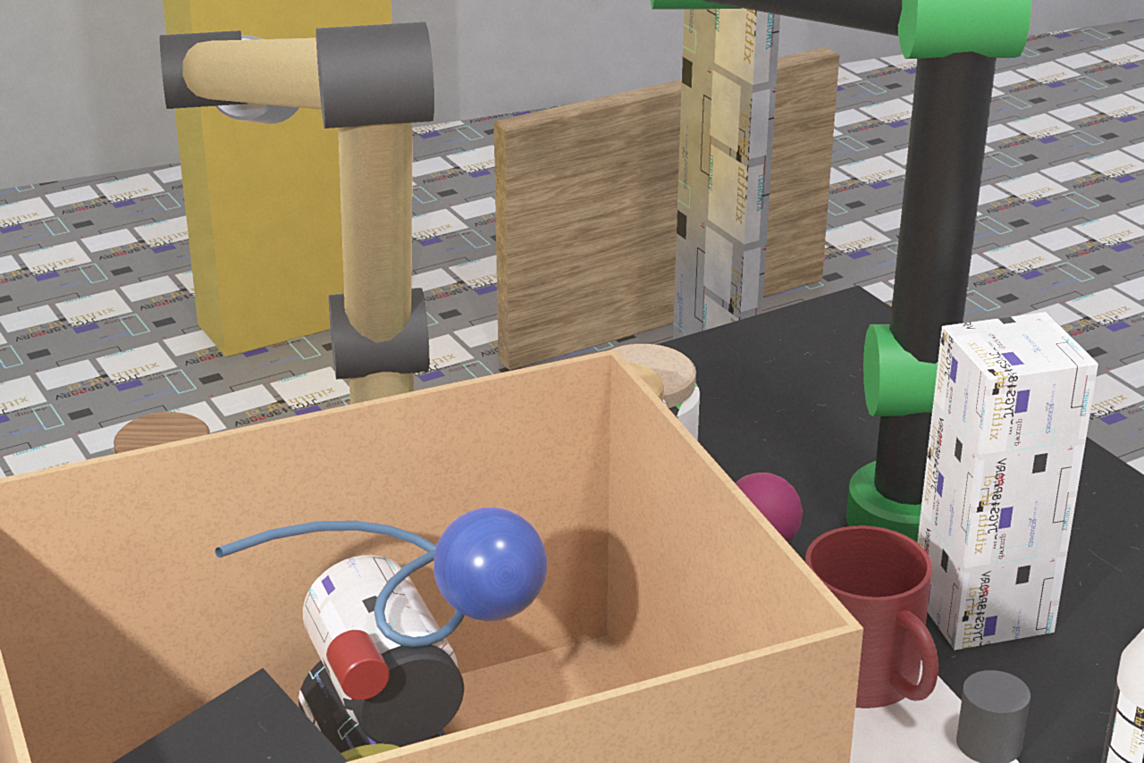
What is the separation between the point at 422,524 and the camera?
119.9cm

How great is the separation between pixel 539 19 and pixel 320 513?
9.822 ft

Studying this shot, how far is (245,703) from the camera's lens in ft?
3.515

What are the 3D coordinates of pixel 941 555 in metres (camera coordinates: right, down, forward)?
(0.246, 0.116, 1.298)

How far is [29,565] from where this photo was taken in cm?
110.3

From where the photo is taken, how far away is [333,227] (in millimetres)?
3223

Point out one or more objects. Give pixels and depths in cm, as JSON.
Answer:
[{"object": "cylinder", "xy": [357, 664], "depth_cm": 103.8}]

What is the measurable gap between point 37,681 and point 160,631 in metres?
0.076

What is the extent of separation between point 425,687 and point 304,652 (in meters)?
0.156

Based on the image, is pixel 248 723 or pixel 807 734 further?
pixel 248 723

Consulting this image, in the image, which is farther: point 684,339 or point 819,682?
point 684,339

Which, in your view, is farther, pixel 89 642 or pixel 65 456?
pixel 65 456

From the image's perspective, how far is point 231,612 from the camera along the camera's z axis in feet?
3.853

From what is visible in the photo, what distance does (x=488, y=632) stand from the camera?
1262 mm

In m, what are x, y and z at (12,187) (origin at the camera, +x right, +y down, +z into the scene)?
(-1.090, -0.378, 3.798)

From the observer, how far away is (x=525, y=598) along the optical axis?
42.64 inches

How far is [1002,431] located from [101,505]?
0.547 meters

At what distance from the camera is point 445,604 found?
1237 millimetres
